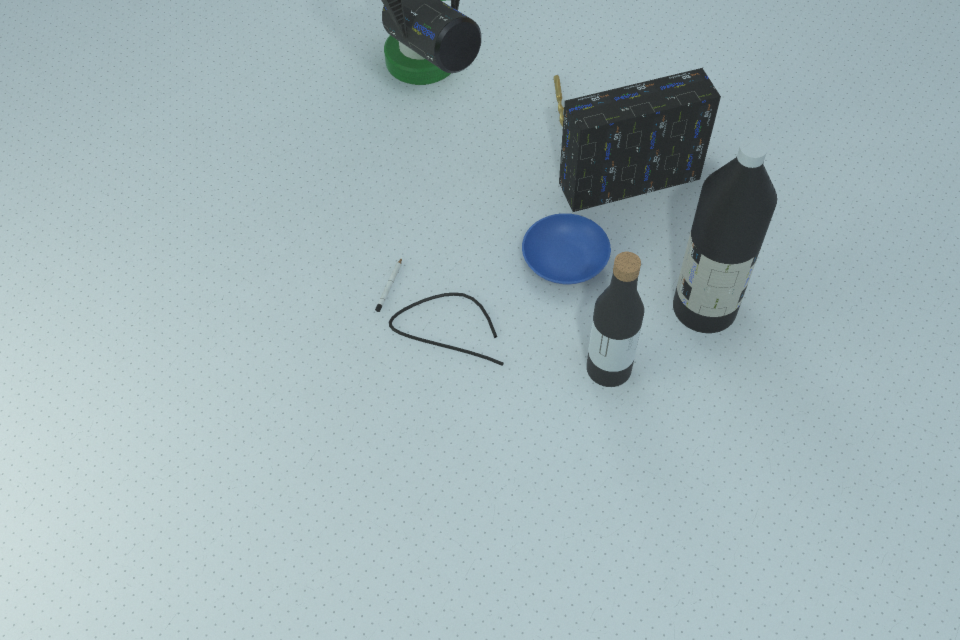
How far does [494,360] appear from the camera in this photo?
1282 millimetres

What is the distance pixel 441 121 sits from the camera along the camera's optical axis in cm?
153.6

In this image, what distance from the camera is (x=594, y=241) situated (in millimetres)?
1380

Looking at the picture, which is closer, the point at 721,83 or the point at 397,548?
the point at 397,548

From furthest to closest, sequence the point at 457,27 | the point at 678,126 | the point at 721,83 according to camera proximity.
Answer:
the point at 721,83
the point at 678,126
the point at 457,27

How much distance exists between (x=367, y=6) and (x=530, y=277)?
652 millimetres

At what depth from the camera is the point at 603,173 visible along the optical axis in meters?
1.374

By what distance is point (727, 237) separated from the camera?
1135 millimetres

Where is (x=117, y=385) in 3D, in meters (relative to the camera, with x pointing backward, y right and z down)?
(-1.278, -0.480, 0.087)

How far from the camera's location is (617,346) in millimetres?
1178

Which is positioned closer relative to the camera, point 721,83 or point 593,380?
point 593,380

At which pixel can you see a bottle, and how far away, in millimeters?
[725, 240], 1141 millimeters

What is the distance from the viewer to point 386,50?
1580mm

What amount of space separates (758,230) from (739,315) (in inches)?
8.52

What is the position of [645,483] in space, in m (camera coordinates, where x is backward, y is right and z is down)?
(-1.185, 0.203, 0.201)

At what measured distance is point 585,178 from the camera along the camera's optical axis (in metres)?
1.370

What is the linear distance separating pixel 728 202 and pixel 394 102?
25.97 inches

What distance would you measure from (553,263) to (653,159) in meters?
0.208
